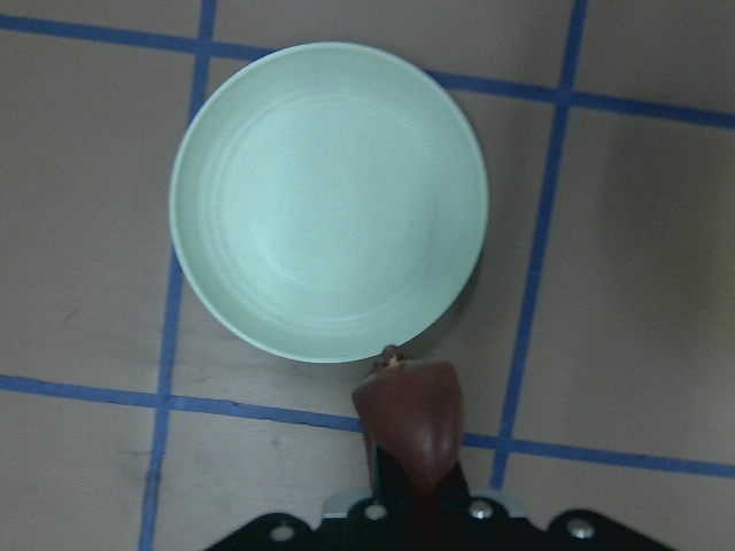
**Question:** Please tell me the depth of the spot at (x=38, y=201) as seen from the camera.
**Answer:** It's roughly 357mm from the lens.

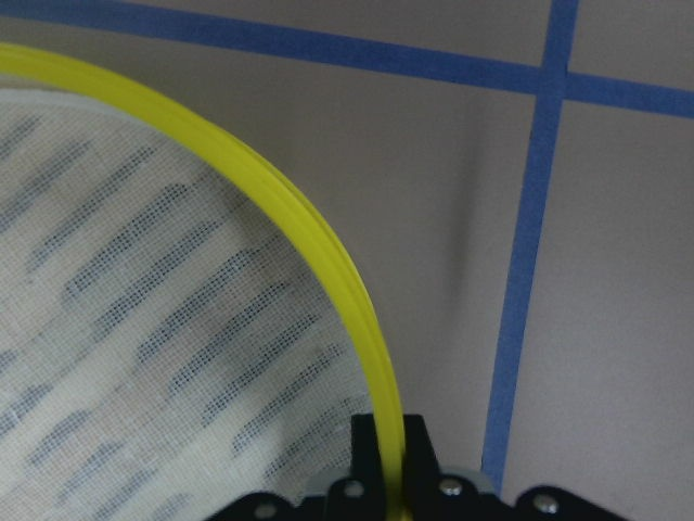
**Question:** Please tell me the depth of the spot at (x=493, y=361) as seen from the camera.
**Answer:** It's roughly 193mm from the lens.

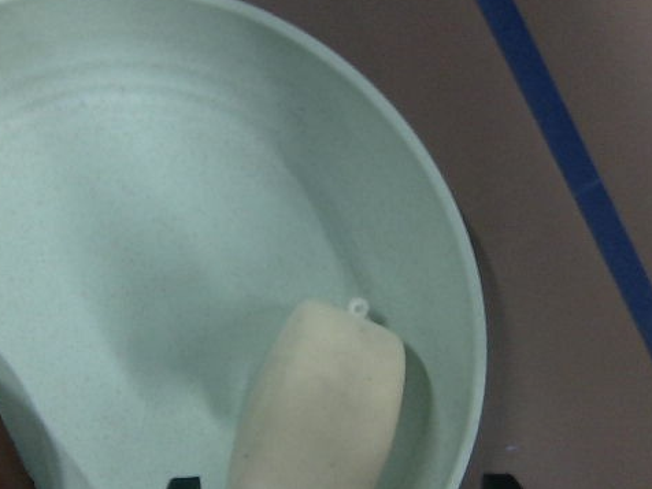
**Question:** Please tell me the depth of the spot at (x=176, y=293) as seen from the camera.
**Answer:** It's roughly 187mm from the lens.

